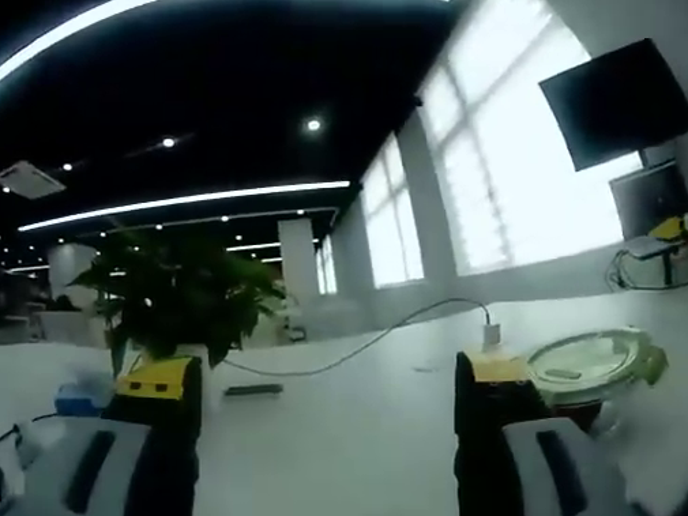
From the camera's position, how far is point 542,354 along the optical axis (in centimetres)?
42.5

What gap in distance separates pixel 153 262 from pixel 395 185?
11.068ft

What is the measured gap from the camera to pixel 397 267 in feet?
11.939

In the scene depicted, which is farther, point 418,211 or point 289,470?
point 418,211

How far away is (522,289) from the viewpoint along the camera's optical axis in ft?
5.263

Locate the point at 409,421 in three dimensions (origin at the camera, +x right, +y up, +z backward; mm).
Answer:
(88, -215, -329)

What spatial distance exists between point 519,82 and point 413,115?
1.504 m

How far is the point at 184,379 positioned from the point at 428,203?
2.831 meters

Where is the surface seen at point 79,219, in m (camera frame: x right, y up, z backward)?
(-4.623, 0.598, -3.427)

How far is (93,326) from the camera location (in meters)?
2.639

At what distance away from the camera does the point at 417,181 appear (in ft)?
9.370

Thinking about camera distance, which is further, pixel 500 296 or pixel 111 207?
pixel 111 207

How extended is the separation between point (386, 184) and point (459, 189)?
1652 mm

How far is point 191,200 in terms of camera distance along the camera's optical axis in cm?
392.3

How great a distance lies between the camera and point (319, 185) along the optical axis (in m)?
4.313

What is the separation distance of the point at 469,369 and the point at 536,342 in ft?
1.871

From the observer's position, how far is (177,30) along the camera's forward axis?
145.8 cm

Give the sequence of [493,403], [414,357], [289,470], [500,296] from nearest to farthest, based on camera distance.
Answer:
[493,403]
[289,470]
[414,357]
[500,296]

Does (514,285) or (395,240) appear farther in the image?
(395,240)

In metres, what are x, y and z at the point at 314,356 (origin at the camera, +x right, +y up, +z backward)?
(-0.088, -0.300, -0.842)

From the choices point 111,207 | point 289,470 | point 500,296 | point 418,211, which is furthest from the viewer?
point 111,207

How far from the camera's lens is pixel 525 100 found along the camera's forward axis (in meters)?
1.318

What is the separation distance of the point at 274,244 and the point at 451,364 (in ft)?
17.354
